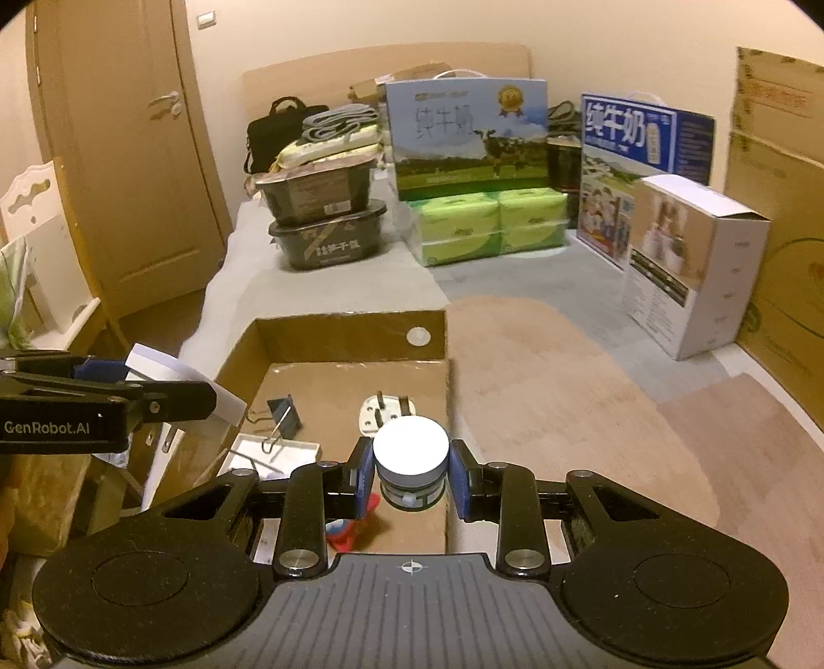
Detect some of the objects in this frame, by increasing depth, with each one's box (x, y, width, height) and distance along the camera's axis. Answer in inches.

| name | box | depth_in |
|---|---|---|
| red plastic toy | [327, 492, 53, 61] | 9.5 |
| white product box | [622, 174, 148, 186] | 12.1 |
| black binder clip | [261, 394, 41, 61] | 13.2 |
| open cardboard box | [154, 310, 295, 244] | 16.8 |
| blue milk carton box | [577, 94, 138, 174] | 17.3 |
| blue milk carton box | [385, 77, 164, 124] | 21.0 |
| green tissue pack | [405, 188, 162, 78] | 22.2 |
| black plastic food container | [256, 155, 119, 73] | 22.2 |
| black plastic food container | [269, 199, 118, 71] | 24.4 |
| black bag | [244, 96, 85, 78] | 50.5 |

